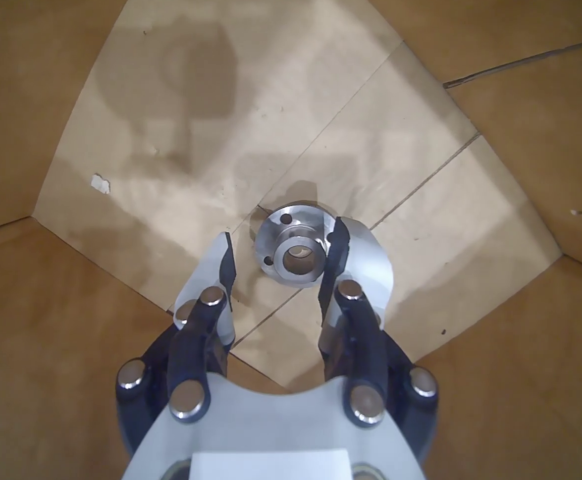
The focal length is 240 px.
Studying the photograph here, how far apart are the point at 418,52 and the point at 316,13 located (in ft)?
0.164

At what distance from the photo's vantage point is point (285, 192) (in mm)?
138

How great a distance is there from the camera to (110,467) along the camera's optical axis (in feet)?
0.307

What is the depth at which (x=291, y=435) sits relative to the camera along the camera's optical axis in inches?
2.03

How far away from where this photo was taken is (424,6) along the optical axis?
0.081 m

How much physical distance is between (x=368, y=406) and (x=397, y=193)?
0.112 meters

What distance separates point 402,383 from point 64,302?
0.576 ft

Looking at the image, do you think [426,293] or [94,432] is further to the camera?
[426,293]

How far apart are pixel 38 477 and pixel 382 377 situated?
136mm

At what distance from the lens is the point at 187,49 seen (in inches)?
4.34

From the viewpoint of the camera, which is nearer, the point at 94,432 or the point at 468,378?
the point at 94,432

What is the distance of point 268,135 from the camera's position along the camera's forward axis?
0.126m

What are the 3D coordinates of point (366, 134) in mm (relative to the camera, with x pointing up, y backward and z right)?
(55, -124, 38)

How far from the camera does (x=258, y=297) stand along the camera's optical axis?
167 mm

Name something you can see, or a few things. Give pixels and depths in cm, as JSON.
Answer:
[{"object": "round metal flange", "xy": [292, 250], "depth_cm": 14.5}]

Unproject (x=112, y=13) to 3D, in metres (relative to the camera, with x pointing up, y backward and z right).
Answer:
(0.109, -0.101, -0.086)

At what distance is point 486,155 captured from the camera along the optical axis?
0.126 metres
